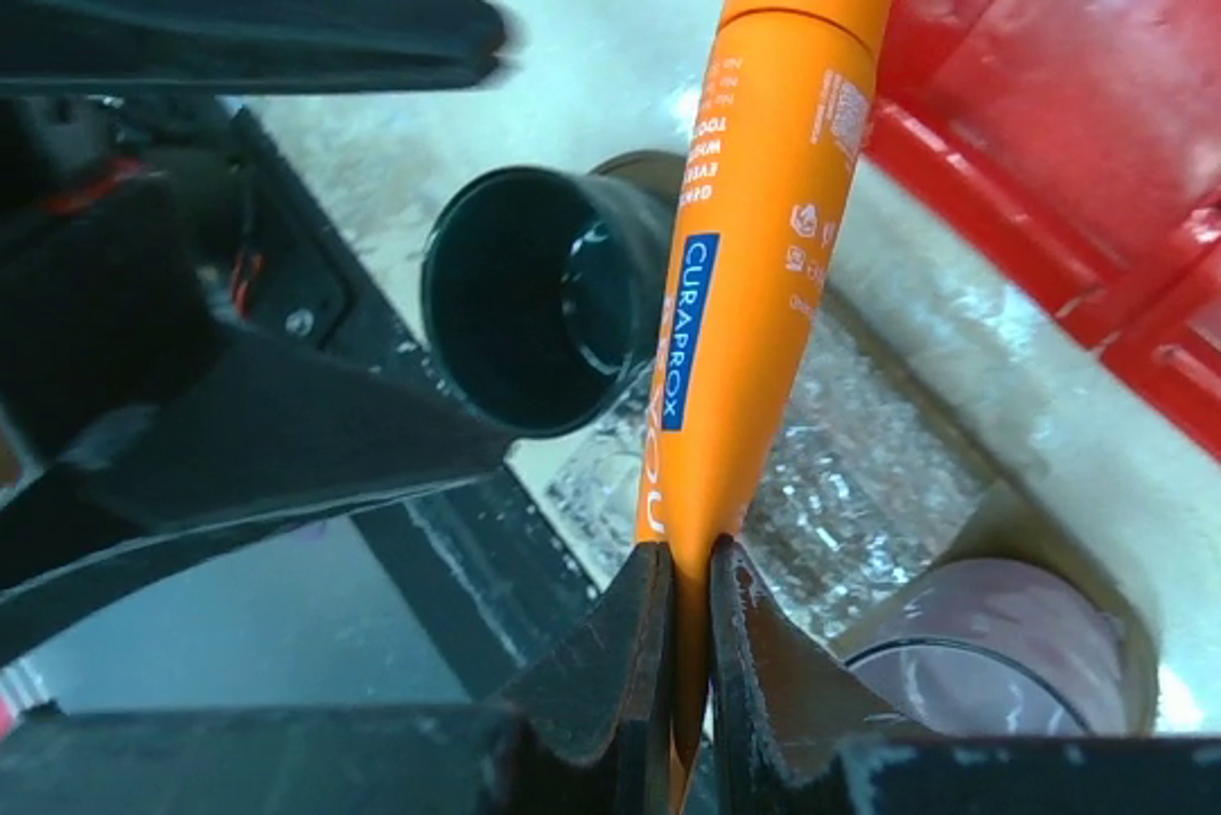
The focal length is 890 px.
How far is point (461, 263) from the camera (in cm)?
31.5
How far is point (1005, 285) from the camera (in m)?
0.33
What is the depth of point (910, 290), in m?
0.34
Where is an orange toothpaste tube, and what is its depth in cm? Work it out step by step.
Location: (786, 95)
Edge pixels: (664, 312), (803, 343)
Size in pixels = √((803 − 664)² + (343 − 312)²) = 142 px
Physical size ≈ 2.3 cm
Distance from the camera = focal length × physical size / size in pixels = 890 × 2.3 / 142 = 14.4 cm
